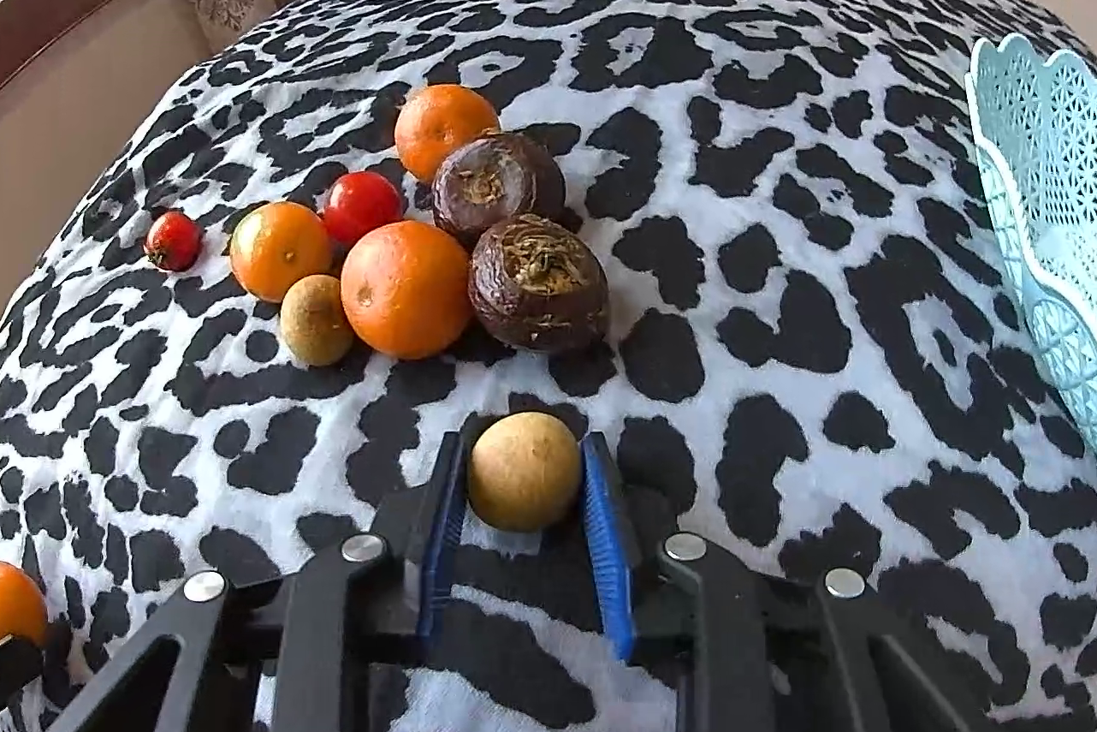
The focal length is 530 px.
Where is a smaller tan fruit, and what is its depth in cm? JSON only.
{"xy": [316, 320], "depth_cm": 14.8}
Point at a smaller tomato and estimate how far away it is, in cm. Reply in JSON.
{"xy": [172, 241], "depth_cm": 20.0}
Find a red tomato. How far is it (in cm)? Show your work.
Position in the image: (363, 205)
Edges: (323, 225), (393, 184)
Size in the image = √((393 − 323)² + (225 − 184)²) = 81 px
Physical size ≈ 2.9 cm
Depth = focal length × physical size ÷ size in the image = 530 × 2.9 ÷ 81 = 19.0 cm
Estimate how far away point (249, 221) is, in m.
0.162
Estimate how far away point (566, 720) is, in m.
0.089
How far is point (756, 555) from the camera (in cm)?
10.5
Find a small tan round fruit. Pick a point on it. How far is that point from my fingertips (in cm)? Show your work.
Where the fingertips would meet: pixel (522, 463), depth ≈ 12.9 cm
Small tan round fruit: pixel (525, 473), depth ≈ 10.9 cm
Ahead = object depth − fingertip depth = 10.9 − 12.9 = -2.0 cm
Right of the fingertips ≈ 0.0 cm
Down from the fingertips ≈ -0.4 cm
Distance = √(ahead² + right² + down²) = √((-2.0)² + 0.0² + (-0.4)²) = 2.0 cm
